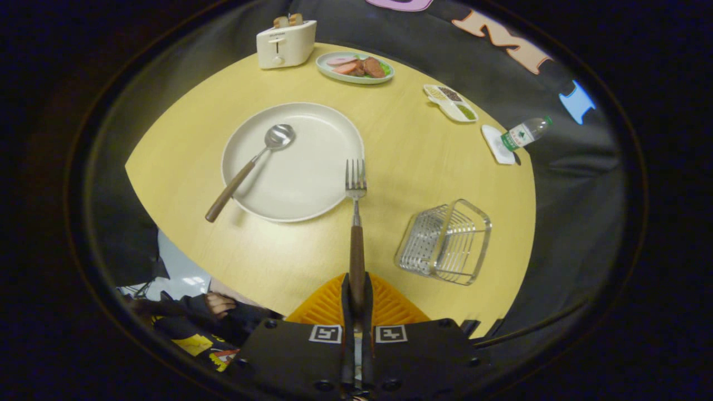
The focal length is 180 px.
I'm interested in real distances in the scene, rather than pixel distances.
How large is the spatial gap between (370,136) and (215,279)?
1.693 ft

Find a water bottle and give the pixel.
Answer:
(526, 132)

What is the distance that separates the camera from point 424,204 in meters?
0.29

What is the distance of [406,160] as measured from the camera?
0.30 meters

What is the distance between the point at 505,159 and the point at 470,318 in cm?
47.6

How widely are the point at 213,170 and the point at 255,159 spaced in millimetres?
92

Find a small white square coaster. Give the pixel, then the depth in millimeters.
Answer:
[497,144], 385 millimeters

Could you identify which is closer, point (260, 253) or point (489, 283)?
point (260, 253)

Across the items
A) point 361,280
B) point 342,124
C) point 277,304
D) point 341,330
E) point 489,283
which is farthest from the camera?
point 489,283

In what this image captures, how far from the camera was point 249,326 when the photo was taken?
28.8 centimetres

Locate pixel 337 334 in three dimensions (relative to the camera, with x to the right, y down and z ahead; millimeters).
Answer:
(-10, 63, 60)

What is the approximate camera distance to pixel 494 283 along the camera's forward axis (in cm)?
29.7

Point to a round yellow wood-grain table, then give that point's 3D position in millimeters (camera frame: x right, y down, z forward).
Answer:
[423, 167], at (112, -84, 310)

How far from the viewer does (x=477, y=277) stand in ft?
0.95

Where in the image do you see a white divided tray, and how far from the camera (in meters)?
[450, 102], 0.380 meters

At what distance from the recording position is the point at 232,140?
0.659 ft

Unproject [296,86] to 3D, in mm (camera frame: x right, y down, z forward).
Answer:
(-142, -305, 294)

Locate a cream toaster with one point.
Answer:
(285,43)

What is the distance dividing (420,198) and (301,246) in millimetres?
203

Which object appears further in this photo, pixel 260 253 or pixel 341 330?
pixel 260 253

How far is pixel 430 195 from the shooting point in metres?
0.30

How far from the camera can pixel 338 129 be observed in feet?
0.88
